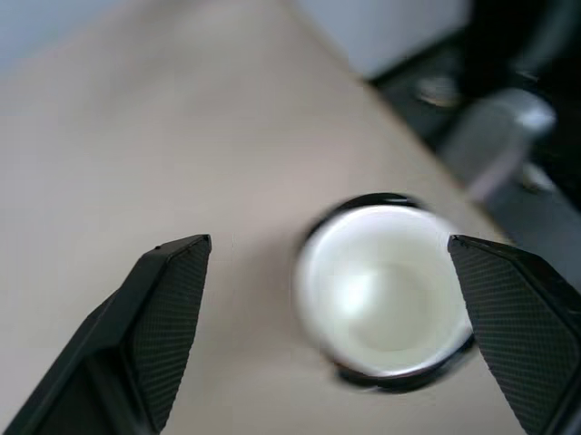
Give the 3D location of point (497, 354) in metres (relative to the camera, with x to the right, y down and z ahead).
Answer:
(0.048, 0.032, 0.082)

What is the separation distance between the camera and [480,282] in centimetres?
8.9

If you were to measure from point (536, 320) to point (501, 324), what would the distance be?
0.012 m

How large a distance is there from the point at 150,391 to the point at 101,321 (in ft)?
0.052

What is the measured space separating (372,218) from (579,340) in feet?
0.409

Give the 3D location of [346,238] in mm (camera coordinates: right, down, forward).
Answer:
(29, 11, 187)

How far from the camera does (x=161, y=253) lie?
0.081 m

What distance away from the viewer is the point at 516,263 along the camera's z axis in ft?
0.251

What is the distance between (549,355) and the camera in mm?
65

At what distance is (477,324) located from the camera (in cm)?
9.2

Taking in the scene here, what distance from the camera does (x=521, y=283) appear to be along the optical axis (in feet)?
0.238

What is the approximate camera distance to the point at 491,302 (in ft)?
0.275

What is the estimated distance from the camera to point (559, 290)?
0.068m

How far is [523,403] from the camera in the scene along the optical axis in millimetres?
72

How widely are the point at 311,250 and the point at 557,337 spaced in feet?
0.419

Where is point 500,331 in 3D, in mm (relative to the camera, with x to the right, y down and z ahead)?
(48, 26, 80)
